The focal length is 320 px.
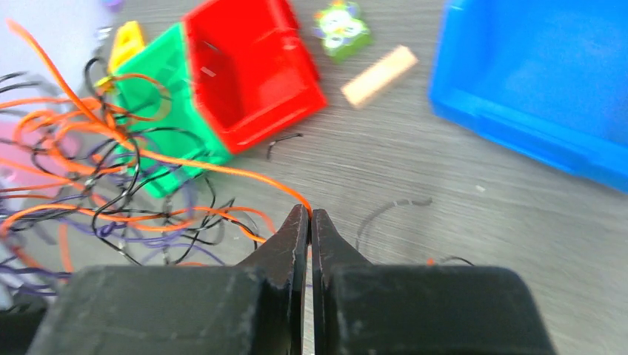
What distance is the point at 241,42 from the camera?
430mm

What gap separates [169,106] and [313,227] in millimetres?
433

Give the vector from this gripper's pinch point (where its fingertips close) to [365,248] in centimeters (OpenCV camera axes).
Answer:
(4.8, 4.7, 14.2)

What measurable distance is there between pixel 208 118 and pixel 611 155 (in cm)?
32.6

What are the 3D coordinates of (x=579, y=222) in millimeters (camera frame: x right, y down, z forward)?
(191, 32, 230)

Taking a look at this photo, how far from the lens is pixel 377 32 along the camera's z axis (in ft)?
1.161

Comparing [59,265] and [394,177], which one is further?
[59,265]

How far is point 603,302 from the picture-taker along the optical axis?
0.696 feet

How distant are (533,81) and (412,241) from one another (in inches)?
6.69

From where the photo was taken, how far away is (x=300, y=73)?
31.1cm

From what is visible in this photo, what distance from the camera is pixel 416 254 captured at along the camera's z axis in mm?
272

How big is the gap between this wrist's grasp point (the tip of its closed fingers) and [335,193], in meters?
0.173

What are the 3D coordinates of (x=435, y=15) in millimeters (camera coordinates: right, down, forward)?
(124, -169, 329)

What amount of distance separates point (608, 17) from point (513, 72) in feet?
0.253

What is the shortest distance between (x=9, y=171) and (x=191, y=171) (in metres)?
0.360

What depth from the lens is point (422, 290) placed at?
3.3 centimetres

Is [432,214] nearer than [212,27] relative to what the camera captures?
Yes

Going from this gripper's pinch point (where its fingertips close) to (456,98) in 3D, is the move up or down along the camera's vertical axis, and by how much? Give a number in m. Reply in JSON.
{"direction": "up", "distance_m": 0.076}

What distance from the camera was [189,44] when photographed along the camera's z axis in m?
0.366

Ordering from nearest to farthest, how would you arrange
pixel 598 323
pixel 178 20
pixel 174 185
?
1. pixel 598 323
2. pixel 174 185
3. pixel 178 20

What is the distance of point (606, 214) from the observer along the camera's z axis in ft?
0.736

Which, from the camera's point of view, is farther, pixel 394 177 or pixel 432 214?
pixel 394 177

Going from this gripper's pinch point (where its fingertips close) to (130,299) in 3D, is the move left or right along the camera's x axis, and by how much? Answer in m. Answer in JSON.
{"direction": "left", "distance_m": 0.016}

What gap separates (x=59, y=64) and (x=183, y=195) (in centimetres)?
49.9

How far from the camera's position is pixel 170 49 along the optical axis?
16.13 inches

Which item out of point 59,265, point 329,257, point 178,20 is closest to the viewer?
point 329,257

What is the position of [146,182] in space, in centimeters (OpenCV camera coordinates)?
(-20.5, 0.5, 38.5)
